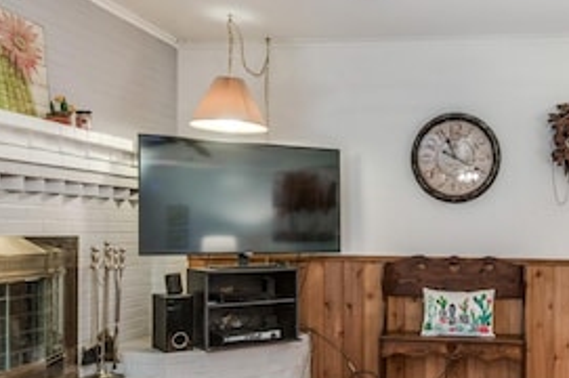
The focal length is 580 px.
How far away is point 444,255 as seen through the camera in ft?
12.3

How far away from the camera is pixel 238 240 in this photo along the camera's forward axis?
372cm

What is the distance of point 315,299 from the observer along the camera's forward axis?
405cm

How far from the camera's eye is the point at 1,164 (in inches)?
119

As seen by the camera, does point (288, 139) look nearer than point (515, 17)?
No

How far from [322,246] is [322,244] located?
14 mm

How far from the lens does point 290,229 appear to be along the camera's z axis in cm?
378

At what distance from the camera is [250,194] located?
376 cm

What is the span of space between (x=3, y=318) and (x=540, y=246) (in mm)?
2992

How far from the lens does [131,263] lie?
3981mm

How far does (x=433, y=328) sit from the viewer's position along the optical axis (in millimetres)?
3501

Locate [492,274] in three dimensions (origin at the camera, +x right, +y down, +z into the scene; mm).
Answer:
(1338, 546, 3509)

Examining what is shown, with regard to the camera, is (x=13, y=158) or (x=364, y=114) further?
(x=364, y=114)

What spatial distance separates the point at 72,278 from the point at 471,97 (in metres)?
2.61

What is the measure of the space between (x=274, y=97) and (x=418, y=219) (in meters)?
1.34

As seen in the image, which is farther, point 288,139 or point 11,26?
point 288,139

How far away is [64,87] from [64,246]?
0.85 m

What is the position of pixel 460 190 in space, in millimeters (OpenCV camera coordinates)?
(1187, 5, 3743)

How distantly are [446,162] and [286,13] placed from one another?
1356 mm

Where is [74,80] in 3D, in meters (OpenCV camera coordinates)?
(-1.07, -0.56, 3.61)

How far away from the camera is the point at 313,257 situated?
4.09m
